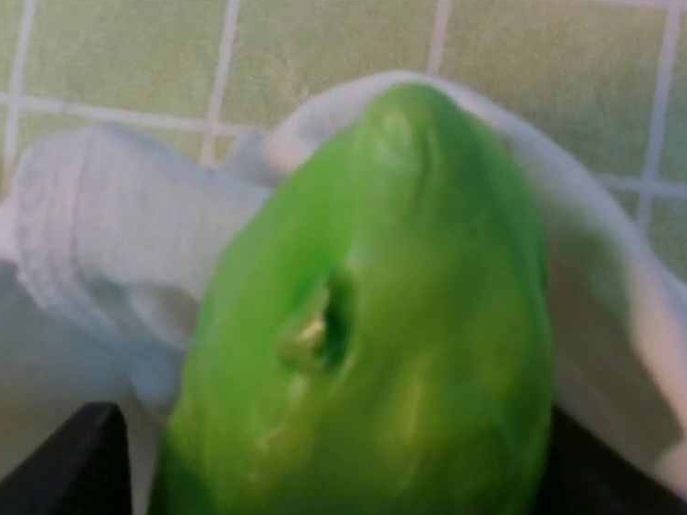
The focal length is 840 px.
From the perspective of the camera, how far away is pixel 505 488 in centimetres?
8.1

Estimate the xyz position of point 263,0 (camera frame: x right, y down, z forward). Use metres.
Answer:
(-0.015, -0.047, 0.151)

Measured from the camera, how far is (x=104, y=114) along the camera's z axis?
0.15 m

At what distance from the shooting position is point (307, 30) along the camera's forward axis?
15.1cm

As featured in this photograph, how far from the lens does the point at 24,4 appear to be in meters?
0.15

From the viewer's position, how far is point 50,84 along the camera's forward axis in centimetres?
15.3

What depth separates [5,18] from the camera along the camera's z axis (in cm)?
15.4

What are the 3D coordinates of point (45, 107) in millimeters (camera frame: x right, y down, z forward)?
(-56, -28, 153)

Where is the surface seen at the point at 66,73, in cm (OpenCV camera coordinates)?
(-5.2, -3.5, 15.3)

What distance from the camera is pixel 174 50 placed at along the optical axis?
0.499 feet

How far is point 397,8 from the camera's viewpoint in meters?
0.15

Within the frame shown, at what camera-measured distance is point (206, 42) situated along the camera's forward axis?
0.499 ft
